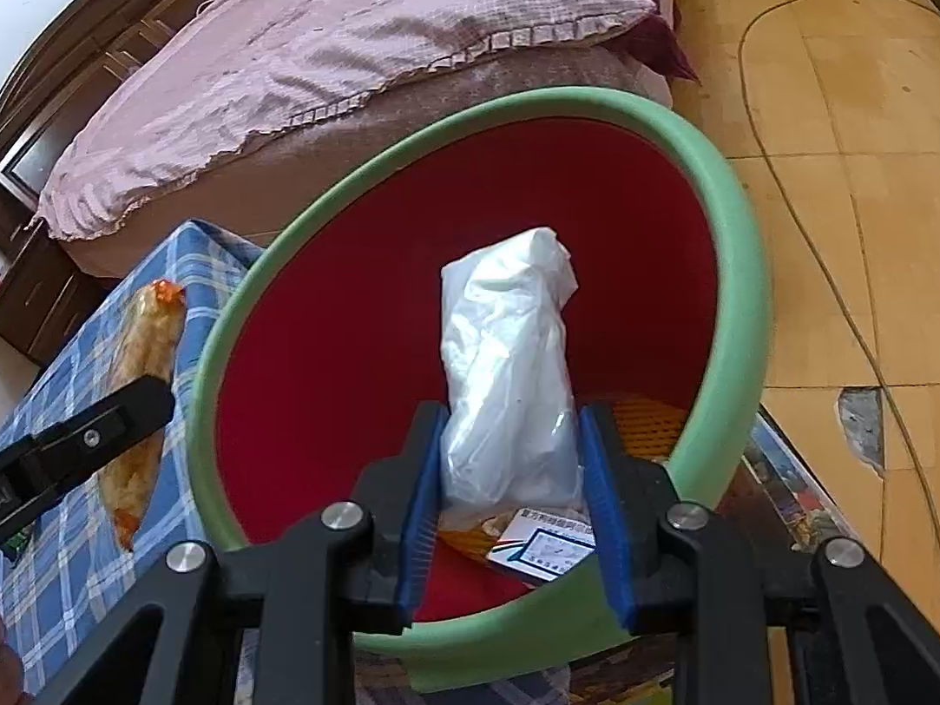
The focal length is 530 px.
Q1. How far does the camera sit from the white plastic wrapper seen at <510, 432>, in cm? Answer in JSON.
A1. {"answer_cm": 11.1}

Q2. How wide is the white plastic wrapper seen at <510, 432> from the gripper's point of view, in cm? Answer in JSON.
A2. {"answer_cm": 2.7}

